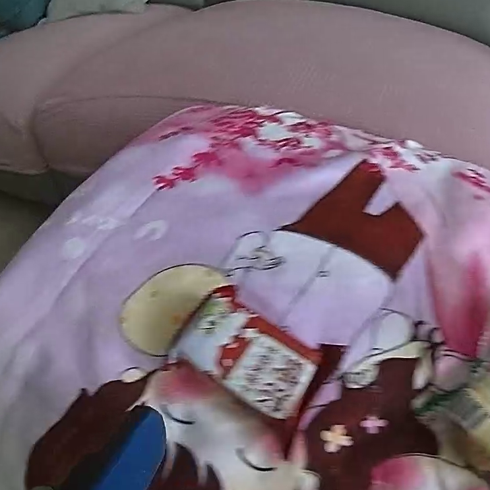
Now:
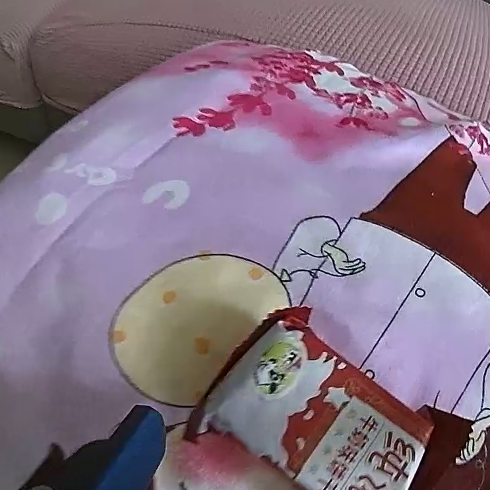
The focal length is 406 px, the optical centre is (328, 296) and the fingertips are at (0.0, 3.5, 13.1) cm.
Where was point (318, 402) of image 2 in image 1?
[238, 337]
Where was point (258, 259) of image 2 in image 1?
[210, 264]
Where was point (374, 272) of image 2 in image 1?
[289, 264]
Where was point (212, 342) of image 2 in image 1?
[181, 316]
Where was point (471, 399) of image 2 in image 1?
[362, 342]
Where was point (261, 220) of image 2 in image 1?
[213, 239]
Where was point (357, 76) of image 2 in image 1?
[294, 122]
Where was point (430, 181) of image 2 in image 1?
[341, 196]
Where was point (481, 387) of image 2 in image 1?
[372, 333]
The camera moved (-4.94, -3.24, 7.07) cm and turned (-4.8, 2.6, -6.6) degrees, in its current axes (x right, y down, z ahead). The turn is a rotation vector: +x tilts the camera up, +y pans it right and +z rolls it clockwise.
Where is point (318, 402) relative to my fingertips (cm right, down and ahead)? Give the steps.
In image 1: (238, 337)
Lens distortion: small
Without the rotation = (238, 337) rotated by (4.8, -2.6, 6.6) degrees = (217, 291)
Parallax in y = 291 - 402 = -111 px
Pixels from centre = 291 - 296 = -5 px
Depth = (focal length * move down - pixels from centre * move ahead) / parallax = (406 * (-3.24) - (-5) * 7.07) / (-111) = (-1315.44 - (-35.35)) / (-111) = -1280.09 / (-111) = 11.5 cm
Right of the camera = (x - centre x) * depth / focal length = (318 - 328) * 11.5 / 406 = -0.3 cm
Down from the camera = (y - centre y) * depth / focal length = (402 - 296) * 11.5 / 406 = 3.0 cm
Offset = (right, down, depth) - fingertips = (-0.3, 3.0, 11.5) - (0.0, 3.5, 13.1) = (-0.3, -0.5, -1.6) cm
Between the fingers? yes
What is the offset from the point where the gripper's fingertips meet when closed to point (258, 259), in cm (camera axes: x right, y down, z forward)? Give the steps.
In image 1: (210, 264)
Lens distortion: too large to triangulate
Estimated depth ≈ 16.1 cm
Right of the camera = (x - centre x) * depth / focal length = (258 - 328) * 16.1 / 406 = -2.8 cm
Down from the camera = (y - centre y) * depth / focal length = (259 - 296) * 16.1 / 406 = -1.5 cm
Offset = (right, down, depth) - fingertips = (-2.8, -1.5, 16.1) - (0.0, 3.5, 13.1) = (-2.8, -5.0, 3.0) cm
Between the fingers? no
